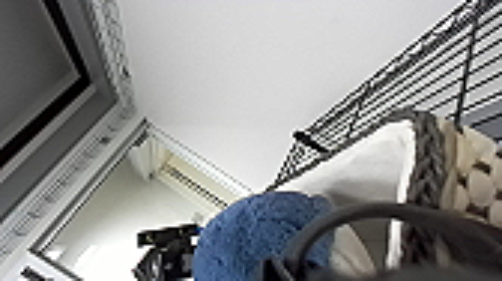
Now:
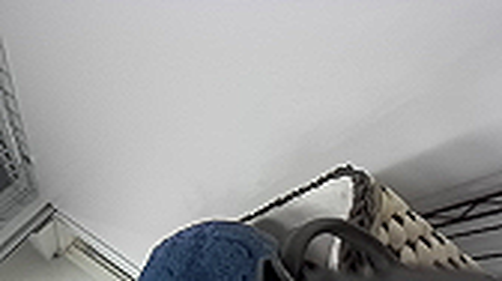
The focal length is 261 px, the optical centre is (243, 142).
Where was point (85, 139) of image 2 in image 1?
[176, 27]
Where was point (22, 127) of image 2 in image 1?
[123, 36]
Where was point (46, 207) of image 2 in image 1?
[142, 123]
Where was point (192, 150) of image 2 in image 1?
[272, 1]
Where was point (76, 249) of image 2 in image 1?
[165, 172]
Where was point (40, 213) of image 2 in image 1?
[140, 127]
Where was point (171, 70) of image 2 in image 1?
out of view
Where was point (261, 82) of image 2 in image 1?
out of view
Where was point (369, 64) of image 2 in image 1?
out of view
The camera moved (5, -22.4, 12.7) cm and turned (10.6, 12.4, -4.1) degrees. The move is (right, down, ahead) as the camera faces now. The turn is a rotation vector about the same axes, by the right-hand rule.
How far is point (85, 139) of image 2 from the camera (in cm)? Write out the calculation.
Same point in image 1: (176, 27)
Lens distortion: small
Corrected for the turn = (176, 27) rotated by (-10.6, -12.4, 4.1) degrees = (125, 68)
Disparity in y = 68 - 139 = -71 px
Pixels from centre = 68 - 142 = -74 px
Depth = (focal length * move down - pixels from centre * move ahead) / disparity = (261 * (-22.4) - (-74) * 12.7) / (-71) = (-5846.4 - (-939.8)) / (-71) = -4906.6 / (-71) = 69.1 cm
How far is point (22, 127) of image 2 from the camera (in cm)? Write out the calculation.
Same point in image 1: (123, 36)
Lens distortion: small
Corrected for the turn = (123, 36) rotated by (-10.6, -12.4, 4.1) degrees = (64, 69)
Disparity in y = 69 - 127 = -58 px
Pixels from centre = 69 - 142 = -73 px
Depth = (focal length * move down - pixels from centre * move ahead) / disparity = (261 * (-22.4) - (-73) * 12.7) / (-58) = (-5846.4 - (-927.1)) / (-58) = -4919.3 / (-58) = 84.8 cm
